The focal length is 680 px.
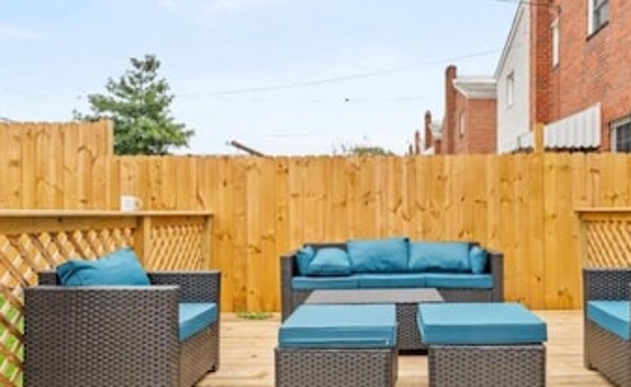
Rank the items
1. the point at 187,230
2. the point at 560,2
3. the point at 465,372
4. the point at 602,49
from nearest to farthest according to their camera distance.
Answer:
1. the point at 465,372
2. the point at 187,230
3. the point at 602,49
4. the point at 560,2

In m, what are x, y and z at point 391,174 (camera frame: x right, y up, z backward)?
(0.78, 0.19, -6.91)

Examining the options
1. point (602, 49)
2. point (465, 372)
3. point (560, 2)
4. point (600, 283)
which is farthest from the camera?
point (560, 2)

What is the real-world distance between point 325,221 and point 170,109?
17684 millimetres

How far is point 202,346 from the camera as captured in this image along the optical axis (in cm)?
407

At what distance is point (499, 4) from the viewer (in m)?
15.1

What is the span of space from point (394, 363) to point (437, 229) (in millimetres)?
3296

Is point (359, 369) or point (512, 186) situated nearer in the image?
point (359, 369)

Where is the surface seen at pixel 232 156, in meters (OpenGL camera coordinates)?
(-0.82, 0.37, -7.06)

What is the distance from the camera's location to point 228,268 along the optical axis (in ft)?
23.1

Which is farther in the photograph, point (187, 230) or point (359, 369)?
point (187, 230)

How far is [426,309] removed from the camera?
3.73m

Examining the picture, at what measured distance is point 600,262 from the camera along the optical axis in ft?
20.6

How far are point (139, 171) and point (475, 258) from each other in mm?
3526

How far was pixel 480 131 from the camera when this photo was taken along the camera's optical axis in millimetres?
19389

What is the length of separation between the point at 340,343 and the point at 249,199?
3839mm

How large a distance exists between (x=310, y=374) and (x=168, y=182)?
13.5 feet

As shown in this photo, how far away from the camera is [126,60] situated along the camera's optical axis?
922 inches

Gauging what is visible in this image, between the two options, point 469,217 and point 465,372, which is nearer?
point 465,372

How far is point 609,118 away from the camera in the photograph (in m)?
9.87

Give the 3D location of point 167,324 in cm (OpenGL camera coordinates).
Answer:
(-72, -65, -343)

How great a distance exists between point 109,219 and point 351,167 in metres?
2.85

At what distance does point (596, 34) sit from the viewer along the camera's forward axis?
10469 mm
